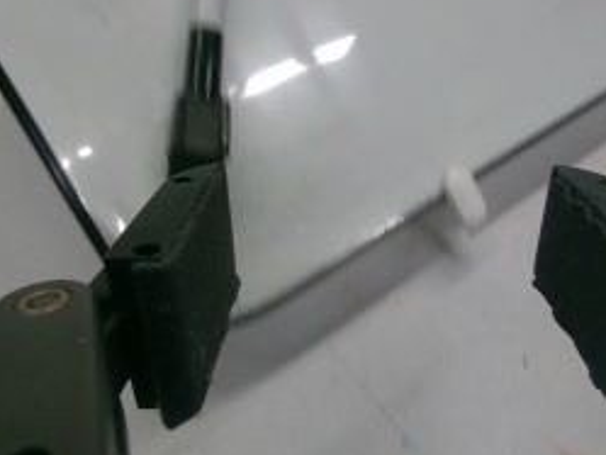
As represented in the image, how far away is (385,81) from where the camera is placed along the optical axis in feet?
0.613

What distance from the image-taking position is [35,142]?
5.73 inches

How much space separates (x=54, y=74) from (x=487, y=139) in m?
0.149

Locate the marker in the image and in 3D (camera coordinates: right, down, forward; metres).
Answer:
(198, 96), at (-0.029, -0.037, 0.153)

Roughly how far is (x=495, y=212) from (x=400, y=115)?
7.3cm

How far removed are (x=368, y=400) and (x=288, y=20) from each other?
128 millimetres

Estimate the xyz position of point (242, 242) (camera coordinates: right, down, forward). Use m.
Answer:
(-0.018, 0.005, 0.163)

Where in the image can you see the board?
(449,59)

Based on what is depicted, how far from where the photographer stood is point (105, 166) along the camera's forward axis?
151 millimetres

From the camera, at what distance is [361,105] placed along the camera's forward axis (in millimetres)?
182

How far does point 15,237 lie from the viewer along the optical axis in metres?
0.222

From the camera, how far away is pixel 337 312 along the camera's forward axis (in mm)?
199

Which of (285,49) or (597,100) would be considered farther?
(597,100)

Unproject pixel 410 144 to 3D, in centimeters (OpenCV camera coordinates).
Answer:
(3.9, -3.0, 18.9)

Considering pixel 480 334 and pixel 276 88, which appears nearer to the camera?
pixel 276 88

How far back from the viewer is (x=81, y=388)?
2.46 inches

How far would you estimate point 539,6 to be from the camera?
0.219 meters

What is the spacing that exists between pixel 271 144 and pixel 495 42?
106 mm

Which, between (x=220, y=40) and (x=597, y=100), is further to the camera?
(x=597, y=100)
